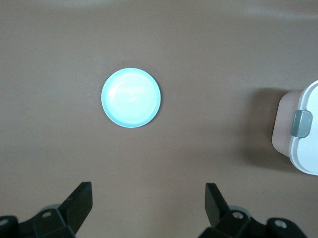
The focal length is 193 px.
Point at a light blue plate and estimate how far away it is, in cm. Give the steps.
Location: (131, 97)
Endpoints: (101, 97), (161, 97)
Size in pixels = 161 - 101 = 60 px
Real size ≈ 19.0 cm
Depth = focal length · real size / size in pixels = 193 · 19.0 / 60 = 61.1 cm
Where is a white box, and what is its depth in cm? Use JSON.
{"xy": [304, 149], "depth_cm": 46.1}
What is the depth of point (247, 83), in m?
0.602
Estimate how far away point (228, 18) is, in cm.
58.6
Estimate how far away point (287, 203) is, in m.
0.633
